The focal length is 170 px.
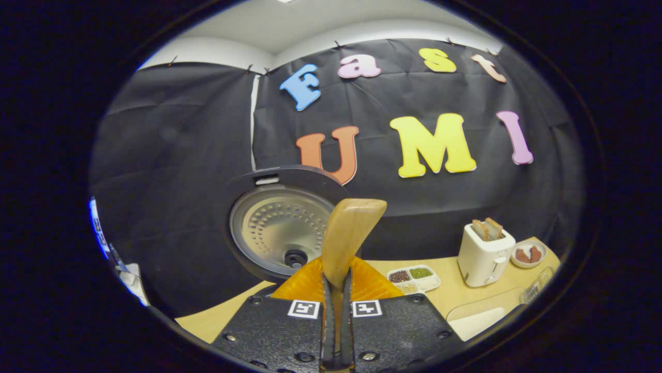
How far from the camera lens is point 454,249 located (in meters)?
0.545

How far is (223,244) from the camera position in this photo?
2.254 feet

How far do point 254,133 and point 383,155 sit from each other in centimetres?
74.2

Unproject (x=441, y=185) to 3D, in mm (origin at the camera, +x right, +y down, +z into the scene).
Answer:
(455, -22, 581)

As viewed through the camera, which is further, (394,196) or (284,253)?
(394,196)

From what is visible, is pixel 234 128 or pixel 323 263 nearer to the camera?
pixel 323 263

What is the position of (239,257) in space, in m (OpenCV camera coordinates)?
(-0.152, 0.125, 0.219)

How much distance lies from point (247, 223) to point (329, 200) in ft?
0.421

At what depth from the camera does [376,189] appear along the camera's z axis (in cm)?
68.6

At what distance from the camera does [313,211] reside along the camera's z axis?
21.2 cm

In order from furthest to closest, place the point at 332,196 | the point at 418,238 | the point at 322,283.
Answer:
the point at 418,238 > the point at 332,196 > the point at 322,283

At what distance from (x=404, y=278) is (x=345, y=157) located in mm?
594

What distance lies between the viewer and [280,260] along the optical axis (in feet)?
0.808

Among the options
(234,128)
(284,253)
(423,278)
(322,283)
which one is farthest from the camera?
(234,128)

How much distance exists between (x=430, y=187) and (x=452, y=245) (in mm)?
319

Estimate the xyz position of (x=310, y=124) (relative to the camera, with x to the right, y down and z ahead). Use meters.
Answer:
(-0.111, -0.380, 0.774)

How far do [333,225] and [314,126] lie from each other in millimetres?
776

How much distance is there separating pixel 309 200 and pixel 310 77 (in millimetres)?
953

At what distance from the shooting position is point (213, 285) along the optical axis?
0.664 meters

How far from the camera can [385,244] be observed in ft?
2.194

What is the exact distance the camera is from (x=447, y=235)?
56.3 cm

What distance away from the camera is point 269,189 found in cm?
19.2

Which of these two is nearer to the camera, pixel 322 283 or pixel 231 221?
pixel 322 283
